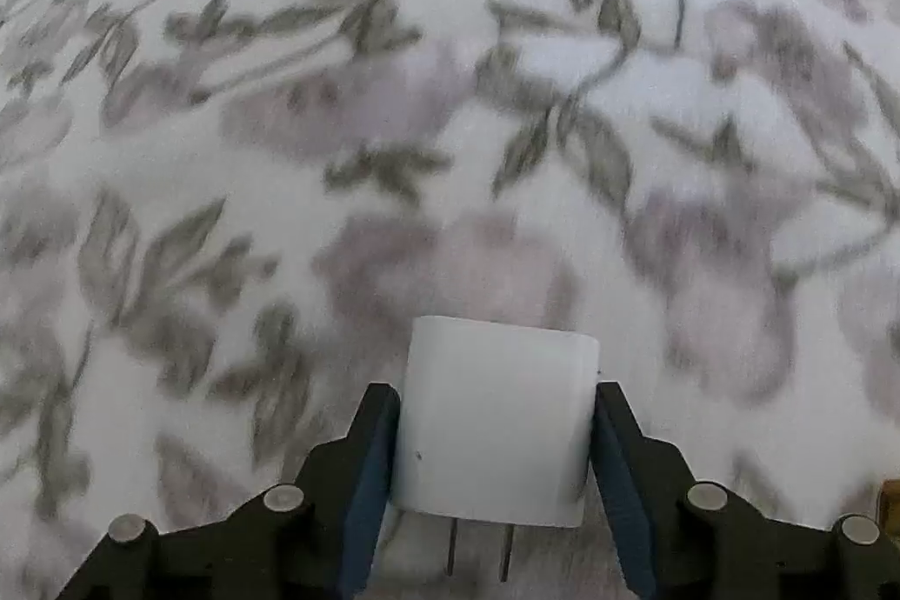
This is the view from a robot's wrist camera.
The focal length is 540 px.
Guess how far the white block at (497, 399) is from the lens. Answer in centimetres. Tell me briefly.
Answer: Estimated at 10.8 centimetres.
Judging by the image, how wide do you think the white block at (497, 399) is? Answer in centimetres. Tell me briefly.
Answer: About 4.0 centimetres, judging by the image.
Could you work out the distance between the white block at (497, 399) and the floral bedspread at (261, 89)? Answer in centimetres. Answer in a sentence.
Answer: I get 11.8 centimetres.
